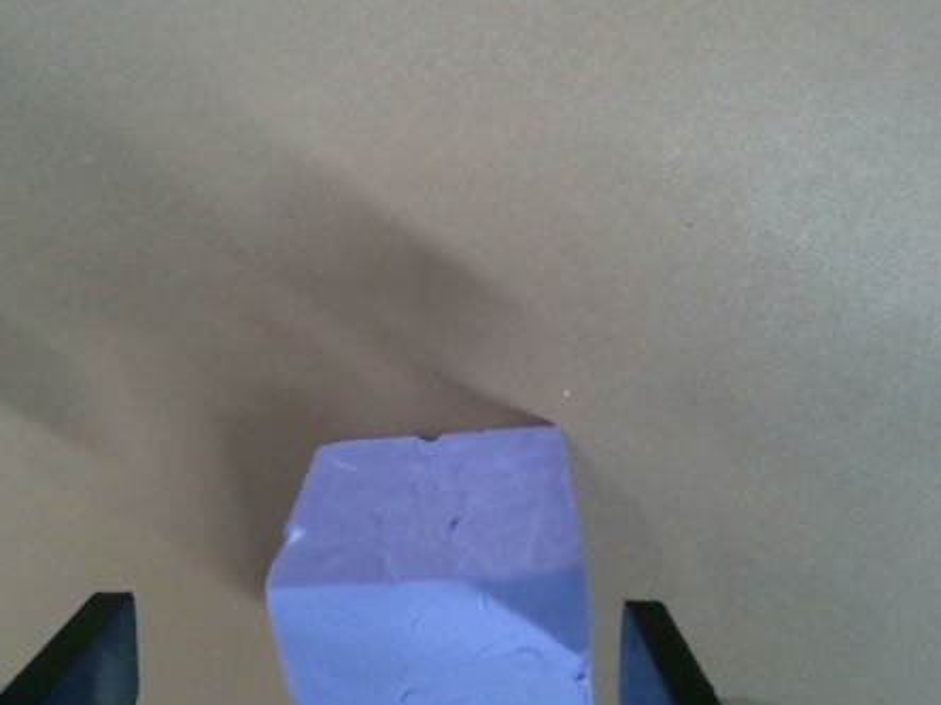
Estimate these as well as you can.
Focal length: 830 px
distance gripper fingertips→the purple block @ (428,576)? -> 24 mm.
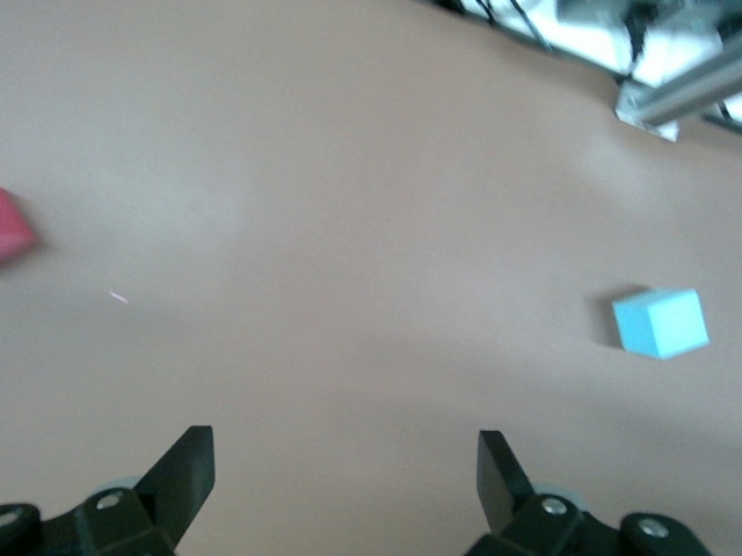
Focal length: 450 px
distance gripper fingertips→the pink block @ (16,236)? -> 442 mm.
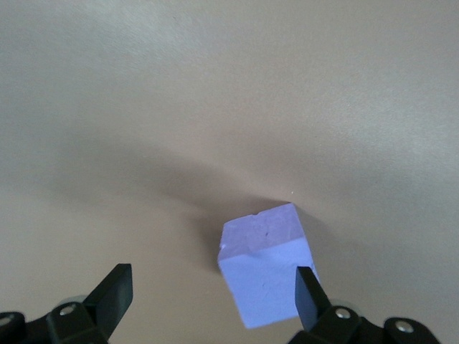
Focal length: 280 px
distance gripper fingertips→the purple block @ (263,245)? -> 39 mm.
